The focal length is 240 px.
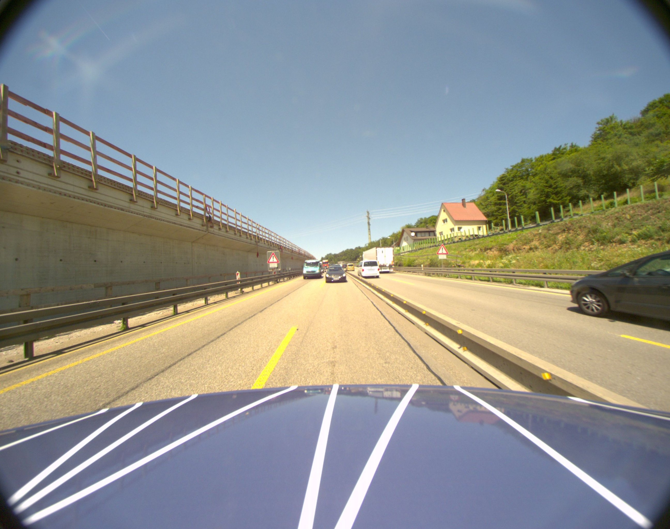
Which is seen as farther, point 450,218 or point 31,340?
point 450,218

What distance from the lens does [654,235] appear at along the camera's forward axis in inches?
518

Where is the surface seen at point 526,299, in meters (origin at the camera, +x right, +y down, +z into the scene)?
(7.70, 1.30, 9.51)

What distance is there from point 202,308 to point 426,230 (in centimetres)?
6934

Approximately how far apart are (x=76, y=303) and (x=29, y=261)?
6.32 feet

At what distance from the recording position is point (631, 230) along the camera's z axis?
47.6 feet

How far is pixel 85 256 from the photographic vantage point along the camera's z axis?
879 centimetres

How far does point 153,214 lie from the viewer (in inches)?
429

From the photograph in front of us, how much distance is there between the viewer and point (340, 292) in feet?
46.7

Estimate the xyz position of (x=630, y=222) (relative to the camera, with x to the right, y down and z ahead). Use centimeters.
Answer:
(1876, -284, 1498)

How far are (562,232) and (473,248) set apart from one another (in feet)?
31.9

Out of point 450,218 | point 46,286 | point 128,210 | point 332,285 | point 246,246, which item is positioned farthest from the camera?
point 450,218

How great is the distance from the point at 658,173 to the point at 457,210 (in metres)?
33.6

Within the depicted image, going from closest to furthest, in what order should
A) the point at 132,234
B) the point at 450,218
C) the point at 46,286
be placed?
the point at 46,286 < the point at 132,234 < the point at 450,218

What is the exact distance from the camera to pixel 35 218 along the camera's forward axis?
730 centimetres

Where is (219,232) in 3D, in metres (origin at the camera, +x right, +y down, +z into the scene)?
(-8.47, -2.47, 17.04)

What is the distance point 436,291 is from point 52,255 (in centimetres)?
1595

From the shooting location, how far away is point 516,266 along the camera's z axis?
17.1 m

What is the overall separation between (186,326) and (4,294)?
4983mm

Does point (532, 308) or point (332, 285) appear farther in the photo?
point (332, 285)

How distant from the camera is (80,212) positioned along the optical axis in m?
8.01

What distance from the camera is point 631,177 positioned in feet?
122
